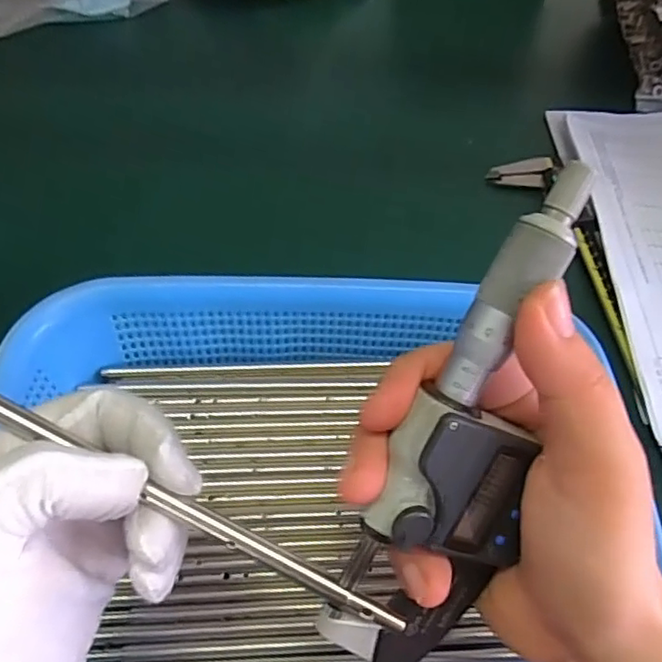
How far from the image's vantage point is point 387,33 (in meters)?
0.711

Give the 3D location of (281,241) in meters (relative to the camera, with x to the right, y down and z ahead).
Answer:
(-0.063, -0.115, 0.813)

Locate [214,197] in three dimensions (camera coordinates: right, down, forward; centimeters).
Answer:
(-13.8, -15.8, 74.7)

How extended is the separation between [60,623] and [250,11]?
62.8 cm

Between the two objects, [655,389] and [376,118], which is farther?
[376,118]

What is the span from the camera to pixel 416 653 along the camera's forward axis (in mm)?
202

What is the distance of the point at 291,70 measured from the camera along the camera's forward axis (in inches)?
28.00

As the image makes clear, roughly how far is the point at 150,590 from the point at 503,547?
0.359ft

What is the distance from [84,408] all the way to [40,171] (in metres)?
0.474

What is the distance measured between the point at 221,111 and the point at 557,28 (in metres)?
0.387

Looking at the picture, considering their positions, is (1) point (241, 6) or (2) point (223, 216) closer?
(1) point (241, 6)

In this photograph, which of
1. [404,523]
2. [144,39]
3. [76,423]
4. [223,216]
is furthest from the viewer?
[223,216]

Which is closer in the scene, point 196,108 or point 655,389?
point 655,389

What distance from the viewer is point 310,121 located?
75.4 centimetres

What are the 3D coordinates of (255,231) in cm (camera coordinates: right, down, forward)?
(-9.5, -12.6, 79.3)

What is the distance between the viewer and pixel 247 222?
30.84 inches

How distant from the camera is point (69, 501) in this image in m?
0.169

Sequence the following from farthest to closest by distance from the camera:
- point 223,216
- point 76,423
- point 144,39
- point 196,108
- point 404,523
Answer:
point 223,216
point 196,108
point 144,39
point 76,423
point 404,523

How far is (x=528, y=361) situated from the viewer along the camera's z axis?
6.25 inches

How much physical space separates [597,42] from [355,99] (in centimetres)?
27.4

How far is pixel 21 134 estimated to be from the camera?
0.569 m

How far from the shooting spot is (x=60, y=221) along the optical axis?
0.632m

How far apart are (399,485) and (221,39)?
0.610 meters
